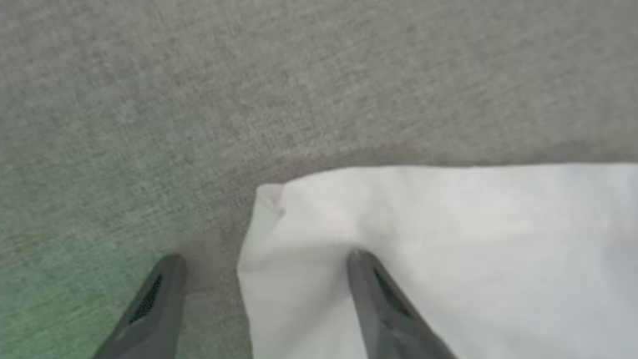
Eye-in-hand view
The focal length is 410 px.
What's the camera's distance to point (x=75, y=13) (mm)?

approx. 115 millimeters

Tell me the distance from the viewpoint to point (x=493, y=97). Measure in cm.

approx. 14.1 centimeters

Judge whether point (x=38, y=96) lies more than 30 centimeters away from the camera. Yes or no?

no

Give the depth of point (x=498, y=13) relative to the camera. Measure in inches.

approx. 5.6 inches

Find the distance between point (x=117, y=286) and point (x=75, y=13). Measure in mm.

approx. 81 millimeters

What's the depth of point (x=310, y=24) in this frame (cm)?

approx. 13.2 centimeters

